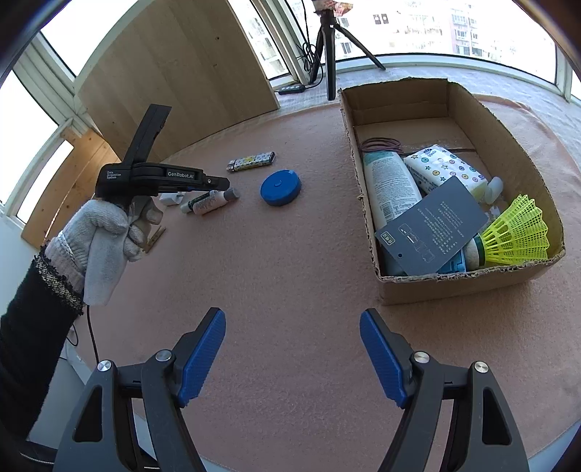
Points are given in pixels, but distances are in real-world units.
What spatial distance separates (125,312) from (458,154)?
1.781 ft

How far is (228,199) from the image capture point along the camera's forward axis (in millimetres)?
295

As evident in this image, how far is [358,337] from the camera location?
0.164m

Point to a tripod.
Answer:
(329,47)

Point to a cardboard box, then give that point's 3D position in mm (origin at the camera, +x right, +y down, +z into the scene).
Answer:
(454, 287), at (104, 23, 115)

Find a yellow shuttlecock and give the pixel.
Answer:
(516, 232)

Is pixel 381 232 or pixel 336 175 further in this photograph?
pixel 336 175

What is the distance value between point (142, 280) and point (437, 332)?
0.401 m

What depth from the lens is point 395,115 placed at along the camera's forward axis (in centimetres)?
24.3

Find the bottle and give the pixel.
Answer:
(212,202)

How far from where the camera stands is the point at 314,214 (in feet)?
0.771

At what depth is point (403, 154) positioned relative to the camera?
0.716 ft

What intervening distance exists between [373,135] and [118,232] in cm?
32.8

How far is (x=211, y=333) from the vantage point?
9.1cm

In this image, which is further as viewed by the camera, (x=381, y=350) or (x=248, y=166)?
(x=248, y=166)

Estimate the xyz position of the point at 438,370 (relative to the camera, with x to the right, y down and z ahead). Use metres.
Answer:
(0.053, 0.043, 0.060)

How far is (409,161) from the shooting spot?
0.602 ft

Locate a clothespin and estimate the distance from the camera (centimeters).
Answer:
[154,238], 33.6 centimeters

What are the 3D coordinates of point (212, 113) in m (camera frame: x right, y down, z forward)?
(-0.178, -0.313, 0.414)

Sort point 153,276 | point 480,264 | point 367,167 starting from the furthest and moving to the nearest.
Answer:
point 153,276 → point 367,167 → point 480,264

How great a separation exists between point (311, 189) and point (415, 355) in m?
0.217

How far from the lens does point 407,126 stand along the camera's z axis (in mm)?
238
